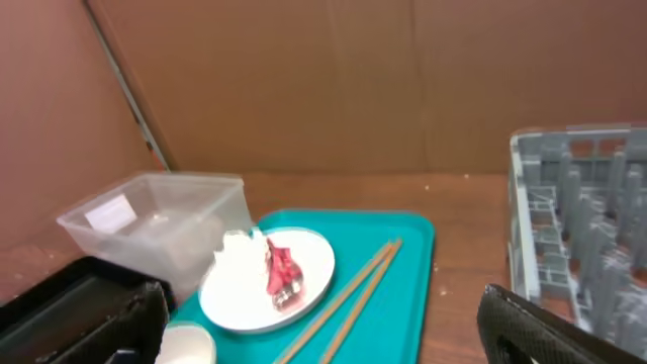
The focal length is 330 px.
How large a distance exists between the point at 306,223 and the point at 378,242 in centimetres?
14.2

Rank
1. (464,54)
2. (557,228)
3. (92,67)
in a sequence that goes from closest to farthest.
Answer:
1. (557,228)
2. (464,54)
3. (92,67)

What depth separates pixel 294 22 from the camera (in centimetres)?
61.5

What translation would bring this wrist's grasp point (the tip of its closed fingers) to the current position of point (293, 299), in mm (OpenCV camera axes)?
(-33, 114, 313)

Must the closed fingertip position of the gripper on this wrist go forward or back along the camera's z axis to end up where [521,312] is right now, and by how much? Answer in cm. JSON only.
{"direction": "back", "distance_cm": 1.9}

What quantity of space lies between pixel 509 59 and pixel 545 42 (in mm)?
48

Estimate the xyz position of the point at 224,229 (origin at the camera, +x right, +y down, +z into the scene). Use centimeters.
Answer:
(-15.1, 7.7, 51.8)

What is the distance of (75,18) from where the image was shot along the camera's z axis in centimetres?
89.5

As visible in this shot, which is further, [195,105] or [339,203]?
[195,105]

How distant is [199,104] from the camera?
32.82 inches

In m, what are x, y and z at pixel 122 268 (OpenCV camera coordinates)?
(-0.307, 0.137, 0.505)

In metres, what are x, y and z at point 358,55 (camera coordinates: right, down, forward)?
(0.068, -0.226, 0.591)

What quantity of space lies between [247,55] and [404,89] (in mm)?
341

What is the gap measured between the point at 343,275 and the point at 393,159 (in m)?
0.306

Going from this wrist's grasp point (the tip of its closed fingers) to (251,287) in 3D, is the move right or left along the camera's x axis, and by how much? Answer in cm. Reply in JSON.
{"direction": "left", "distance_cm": 9.5}

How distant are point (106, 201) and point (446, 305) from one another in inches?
24.80

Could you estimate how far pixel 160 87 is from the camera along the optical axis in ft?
2.861

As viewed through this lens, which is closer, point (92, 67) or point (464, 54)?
point (464, 54)

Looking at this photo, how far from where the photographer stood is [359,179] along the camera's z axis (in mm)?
685

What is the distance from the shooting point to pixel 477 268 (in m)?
0.400

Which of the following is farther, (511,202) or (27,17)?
(27,17)

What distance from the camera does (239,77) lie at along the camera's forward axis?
0.732 meters

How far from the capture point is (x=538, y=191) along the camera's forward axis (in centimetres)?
46.0

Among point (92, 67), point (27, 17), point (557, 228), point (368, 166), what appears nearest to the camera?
point (557, 228)

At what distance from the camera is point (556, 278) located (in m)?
0.348

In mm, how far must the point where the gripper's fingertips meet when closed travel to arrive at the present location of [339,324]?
301

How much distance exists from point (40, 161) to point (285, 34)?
73.6 centimetres
